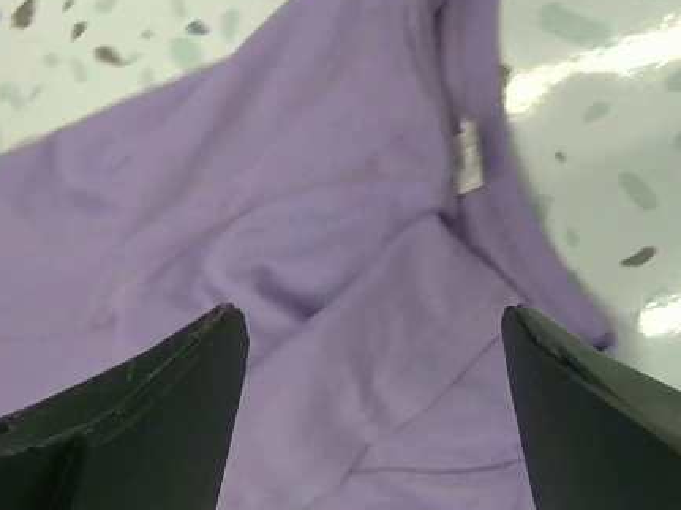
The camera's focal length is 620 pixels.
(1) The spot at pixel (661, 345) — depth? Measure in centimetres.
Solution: 25.9cm
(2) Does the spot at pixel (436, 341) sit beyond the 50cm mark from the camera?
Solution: No
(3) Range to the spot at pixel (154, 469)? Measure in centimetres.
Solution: 9.2cm
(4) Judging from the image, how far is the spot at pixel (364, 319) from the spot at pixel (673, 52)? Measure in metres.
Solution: 0.178m
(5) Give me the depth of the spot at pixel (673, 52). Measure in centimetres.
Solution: 23.3cm
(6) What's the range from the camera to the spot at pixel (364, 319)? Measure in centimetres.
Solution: 30.6cm
